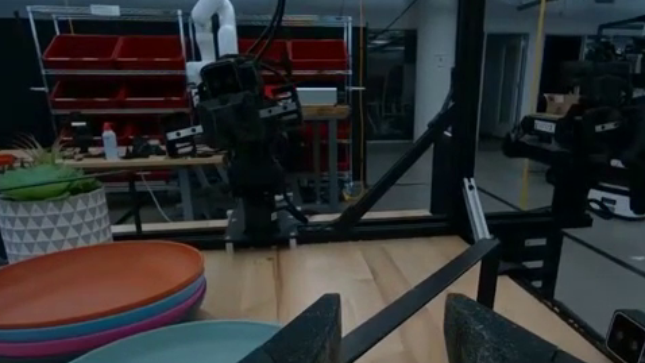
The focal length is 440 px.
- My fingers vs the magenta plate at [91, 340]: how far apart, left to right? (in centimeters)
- 21.3cm left
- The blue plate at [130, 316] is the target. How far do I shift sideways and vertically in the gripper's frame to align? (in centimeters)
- 19.0cm left and 11.5cm down
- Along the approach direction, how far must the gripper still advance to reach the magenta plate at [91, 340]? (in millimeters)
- About 182mm
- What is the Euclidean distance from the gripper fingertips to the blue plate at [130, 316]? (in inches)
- About 11.8in
